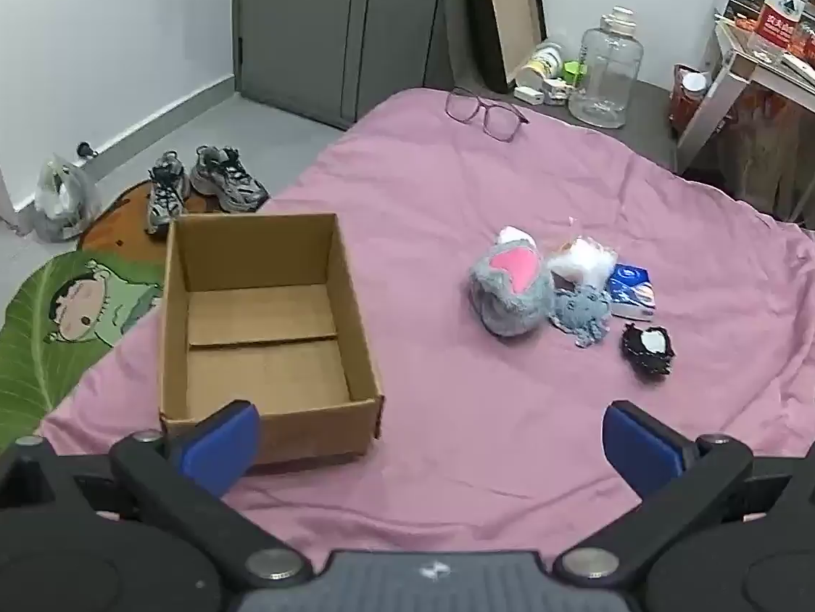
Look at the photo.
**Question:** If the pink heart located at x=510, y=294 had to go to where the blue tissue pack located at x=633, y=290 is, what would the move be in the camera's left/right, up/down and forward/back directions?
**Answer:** Right by 15.0 cm / up by 0.1 cm / forward by 7.4 cm

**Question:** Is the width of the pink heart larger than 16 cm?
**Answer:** No

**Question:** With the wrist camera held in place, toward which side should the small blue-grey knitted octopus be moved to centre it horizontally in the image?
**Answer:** Left

